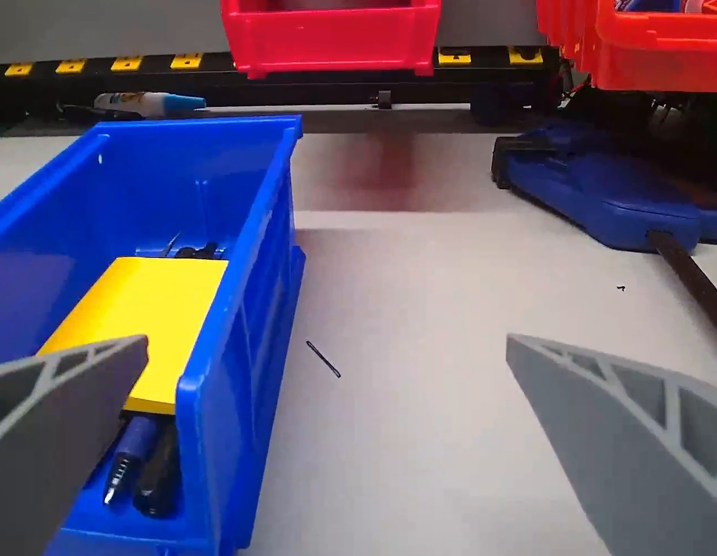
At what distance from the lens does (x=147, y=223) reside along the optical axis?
277 mm

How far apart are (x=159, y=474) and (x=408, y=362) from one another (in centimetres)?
10.2

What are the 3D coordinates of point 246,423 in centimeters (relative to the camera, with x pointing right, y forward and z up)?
(-3.3, 16.3, -4.4)

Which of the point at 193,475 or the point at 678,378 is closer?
the point at 678,378

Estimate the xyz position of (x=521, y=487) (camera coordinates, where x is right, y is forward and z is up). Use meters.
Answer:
(0.051, 0.175, -0.066)

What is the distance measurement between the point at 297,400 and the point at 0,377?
0.451 ft

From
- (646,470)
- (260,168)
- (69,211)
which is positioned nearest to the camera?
(646,470)

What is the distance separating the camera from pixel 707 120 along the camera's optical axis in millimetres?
348

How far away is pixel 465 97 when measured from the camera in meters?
0.49

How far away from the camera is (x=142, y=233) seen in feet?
0.92

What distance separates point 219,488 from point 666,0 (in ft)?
0.81

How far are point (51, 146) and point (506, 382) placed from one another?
16.69 inches

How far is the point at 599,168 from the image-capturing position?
0.992ft

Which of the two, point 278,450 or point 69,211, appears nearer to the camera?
point 278,450

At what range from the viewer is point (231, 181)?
26.1 centimetres

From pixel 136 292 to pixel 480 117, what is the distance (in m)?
0.33

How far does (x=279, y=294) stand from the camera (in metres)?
0.22

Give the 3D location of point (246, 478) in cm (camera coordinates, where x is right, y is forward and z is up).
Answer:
(-3.3, 16.5, -6.1)

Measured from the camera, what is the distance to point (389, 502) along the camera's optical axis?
17.2 centimetres

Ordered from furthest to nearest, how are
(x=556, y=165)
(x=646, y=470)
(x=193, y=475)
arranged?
(x=556, y=165) > (x=193, y=475) > (x=646, y=470)

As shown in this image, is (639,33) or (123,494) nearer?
(123,494)

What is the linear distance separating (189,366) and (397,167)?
0.28 meters

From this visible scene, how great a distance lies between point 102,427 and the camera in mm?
95
